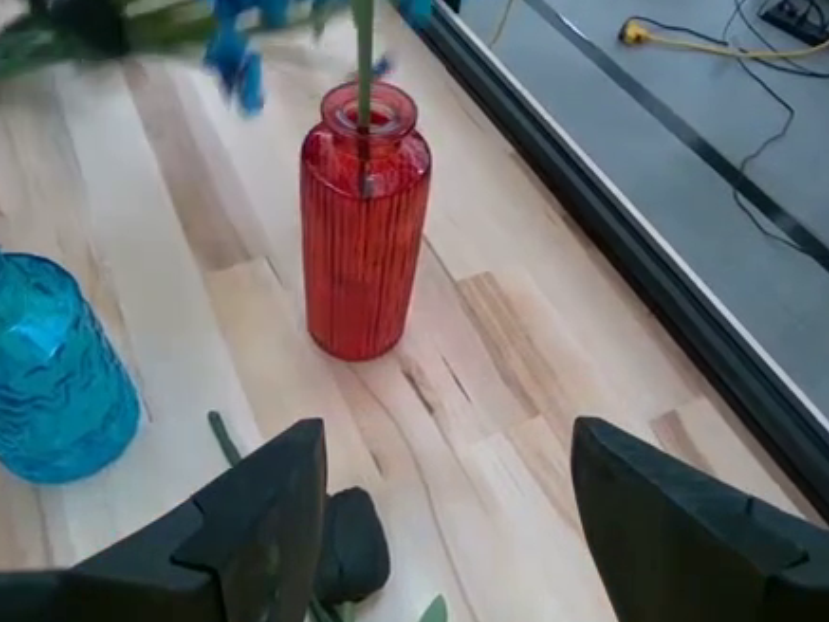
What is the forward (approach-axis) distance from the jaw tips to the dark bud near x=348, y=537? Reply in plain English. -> Roughly 10.2 cm.
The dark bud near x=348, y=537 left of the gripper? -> yep
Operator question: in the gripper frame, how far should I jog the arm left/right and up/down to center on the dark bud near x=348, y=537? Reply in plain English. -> Move 2.9 cm left and 10.0 cm down.
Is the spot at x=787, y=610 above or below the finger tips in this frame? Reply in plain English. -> The spot at x=787, y=610 appears below the finger tips in the frame.
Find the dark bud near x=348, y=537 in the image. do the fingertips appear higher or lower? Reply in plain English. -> The fingertips are higher in the image.
